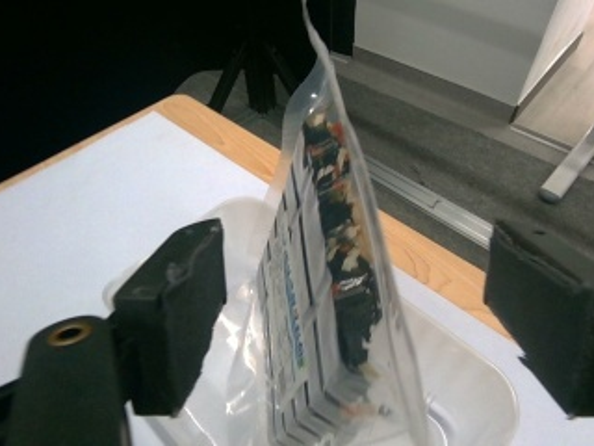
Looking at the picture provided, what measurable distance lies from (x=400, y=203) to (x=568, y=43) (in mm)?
1197

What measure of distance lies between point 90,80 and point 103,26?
164 millimetres

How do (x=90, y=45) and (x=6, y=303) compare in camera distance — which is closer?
(x=6, y=303)

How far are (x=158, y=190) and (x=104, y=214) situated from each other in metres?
0.059

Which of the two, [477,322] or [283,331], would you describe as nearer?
[283,331]

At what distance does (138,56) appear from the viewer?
4.362ft

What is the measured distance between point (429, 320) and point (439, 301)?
126 mm

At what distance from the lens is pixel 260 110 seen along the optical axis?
161.8cm

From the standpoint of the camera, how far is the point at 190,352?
0.259ft

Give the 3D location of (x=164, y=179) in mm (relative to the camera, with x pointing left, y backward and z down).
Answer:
(148, -461, -49)

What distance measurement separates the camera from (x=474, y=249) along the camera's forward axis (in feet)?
3.773

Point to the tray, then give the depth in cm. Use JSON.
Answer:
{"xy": [477, 391], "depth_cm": 23.9}

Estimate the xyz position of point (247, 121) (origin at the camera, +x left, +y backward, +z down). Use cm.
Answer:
(18.9, -158.9, -39.5)

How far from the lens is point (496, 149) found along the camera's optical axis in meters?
1.421

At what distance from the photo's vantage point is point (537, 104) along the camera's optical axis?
1.568 metres

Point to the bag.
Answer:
[329, 270]

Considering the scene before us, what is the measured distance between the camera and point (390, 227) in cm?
42.3

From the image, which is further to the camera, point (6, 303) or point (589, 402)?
point (6, 303)

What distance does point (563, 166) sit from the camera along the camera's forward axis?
1.284 metres
